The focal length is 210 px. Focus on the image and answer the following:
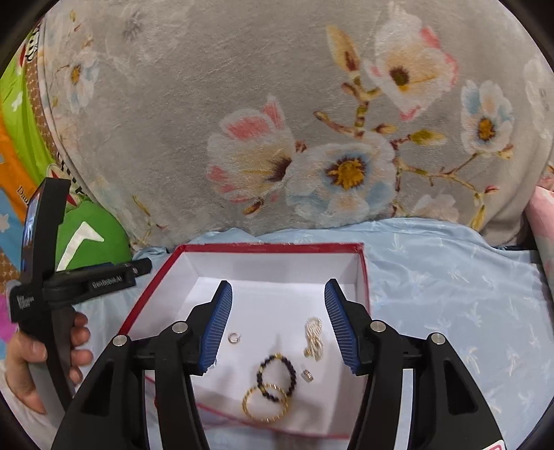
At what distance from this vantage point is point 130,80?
9.56 inches

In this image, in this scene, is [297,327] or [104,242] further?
[104,242]

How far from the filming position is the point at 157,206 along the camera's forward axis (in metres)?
0.45

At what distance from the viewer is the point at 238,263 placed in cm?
36.7

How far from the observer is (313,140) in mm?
323

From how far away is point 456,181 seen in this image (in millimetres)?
309

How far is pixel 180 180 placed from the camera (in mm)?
398

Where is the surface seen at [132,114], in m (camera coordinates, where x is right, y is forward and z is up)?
(-0.279, 0.292, 0.227)

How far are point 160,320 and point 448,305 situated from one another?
0.49 m

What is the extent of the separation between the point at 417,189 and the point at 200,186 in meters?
0.43

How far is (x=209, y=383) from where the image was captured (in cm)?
23.9

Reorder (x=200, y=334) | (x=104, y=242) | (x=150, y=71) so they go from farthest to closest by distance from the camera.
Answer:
(x=104, y=242)
(x=150, y=71)
(x=200, y=334)

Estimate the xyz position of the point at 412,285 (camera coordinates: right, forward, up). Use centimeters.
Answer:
(22.4, 30.1, -8.8)

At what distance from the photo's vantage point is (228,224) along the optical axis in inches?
18.96

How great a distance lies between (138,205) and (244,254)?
331mm

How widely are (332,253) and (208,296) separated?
242mm

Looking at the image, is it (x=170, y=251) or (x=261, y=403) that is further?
(x=170, y=251)
